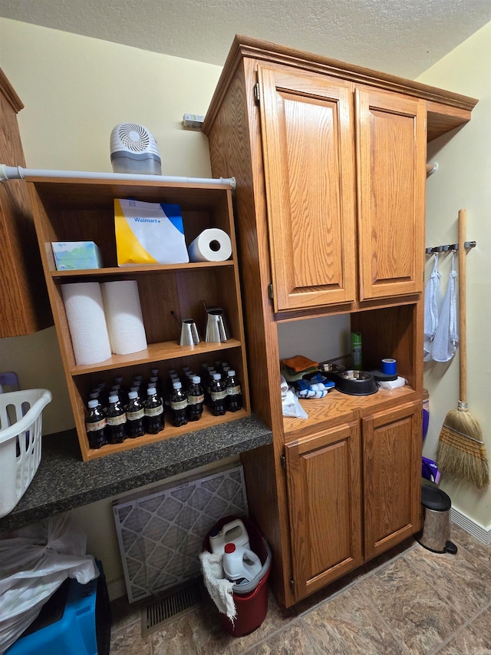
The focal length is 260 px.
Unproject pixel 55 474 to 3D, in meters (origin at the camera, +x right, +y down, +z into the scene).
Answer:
(-0.64, 0.49, 0.87)

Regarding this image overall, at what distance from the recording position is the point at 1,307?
2.64ft

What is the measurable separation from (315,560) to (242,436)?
26.6 inches

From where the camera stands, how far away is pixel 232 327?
1.13m

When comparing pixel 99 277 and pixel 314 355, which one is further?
pixel 314 355

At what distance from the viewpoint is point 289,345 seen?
4.79 feet

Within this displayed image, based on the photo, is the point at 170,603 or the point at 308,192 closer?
the point at 308,192

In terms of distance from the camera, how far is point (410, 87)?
105 centimetres

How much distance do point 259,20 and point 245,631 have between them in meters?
2.50

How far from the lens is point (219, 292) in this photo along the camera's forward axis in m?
1.24

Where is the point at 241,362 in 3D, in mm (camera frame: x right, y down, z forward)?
(-18, 149, 1093)

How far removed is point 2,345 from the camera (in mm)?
1040

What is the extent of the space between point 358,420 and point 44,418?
135cm

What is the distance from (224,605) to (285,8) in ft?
7.61

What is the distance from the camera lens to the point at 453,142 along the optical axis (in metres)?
1.34

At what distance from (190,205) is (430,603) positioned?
2.06m

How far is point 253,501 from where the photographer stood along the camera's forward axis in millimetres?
1342

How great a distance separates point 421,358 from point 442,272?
0.57m

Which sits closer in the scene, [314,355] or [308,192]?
[308,192]

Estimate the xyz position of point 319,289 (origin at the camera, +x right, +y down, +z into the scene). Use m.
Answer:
(0.28, -0.15, 0.98)

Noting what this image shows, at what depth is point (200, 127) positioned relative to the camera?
47.8 inches
